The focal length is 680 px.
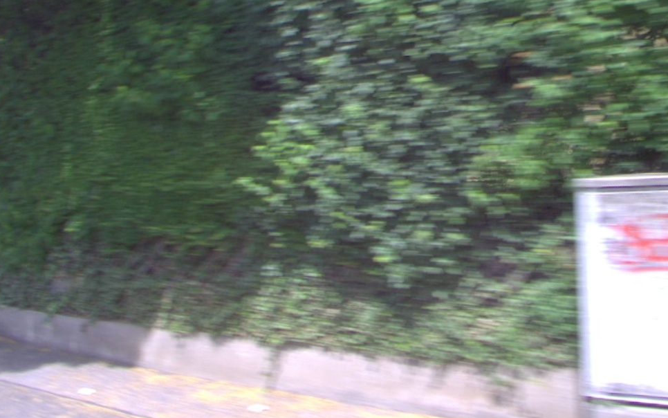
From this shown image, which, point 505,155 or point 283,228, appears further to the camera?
point 283,228

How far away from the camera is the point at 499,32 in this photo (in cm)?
339

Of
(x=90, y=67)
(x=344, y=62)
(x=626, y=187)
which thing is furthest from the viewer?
(x=90, y=67)

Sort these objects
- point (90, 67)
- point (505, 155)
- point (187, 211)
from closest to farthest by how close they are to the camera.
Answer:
point (505, 155), point (187, 211), point (90, 67)

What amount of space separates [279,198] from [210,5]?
127 centimetres

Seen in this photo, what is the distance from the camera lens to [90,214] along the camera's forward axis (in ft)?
17.7

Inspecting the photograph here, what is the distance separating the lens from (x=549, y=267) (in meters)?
3.47

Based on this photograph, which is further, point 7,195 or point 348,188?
point 7,195

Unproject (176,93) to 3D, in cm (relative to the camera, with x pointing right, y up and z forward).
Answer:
(-102, 73, 458)

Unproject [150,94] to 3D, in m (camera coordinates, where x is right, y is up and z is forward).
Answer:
(-1.24, 0.76, 4.78)

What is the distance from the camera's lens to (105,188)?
526cm

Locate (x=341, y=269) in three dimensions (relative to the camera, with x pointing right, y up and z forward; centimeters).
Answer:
(6, -36, 419)

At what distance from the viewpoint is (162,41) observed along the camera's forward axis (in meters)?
4.70

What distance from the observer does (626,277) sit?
292 centimetres

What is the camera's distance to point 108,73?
503 centimetres

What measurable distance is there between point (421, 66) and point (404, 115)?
0.27 metres

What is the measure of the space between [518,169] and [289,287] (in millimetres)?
1693

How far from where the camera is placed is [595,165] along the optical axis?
3371mm

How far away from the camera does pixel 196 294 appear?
4818 mm

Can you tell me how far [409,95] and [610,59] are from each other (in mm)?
1071

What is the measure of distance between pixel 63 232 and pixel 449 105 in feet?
12.0

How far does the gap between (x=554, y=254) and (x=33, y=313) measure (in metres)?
4.49

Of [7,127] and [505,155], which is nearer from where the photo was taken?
[505,155]
